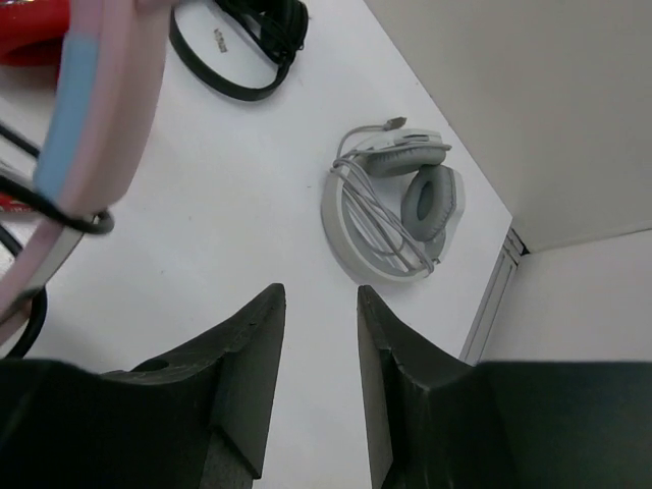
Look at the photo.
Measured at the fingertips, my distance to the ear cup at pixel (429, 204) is 17.0 inches.
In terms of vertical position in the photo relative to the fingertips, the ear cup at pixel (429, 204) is further up.
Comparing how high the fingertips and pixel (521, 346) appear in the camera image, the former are higher.
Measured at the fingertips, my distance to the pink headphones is 4.3 inches.
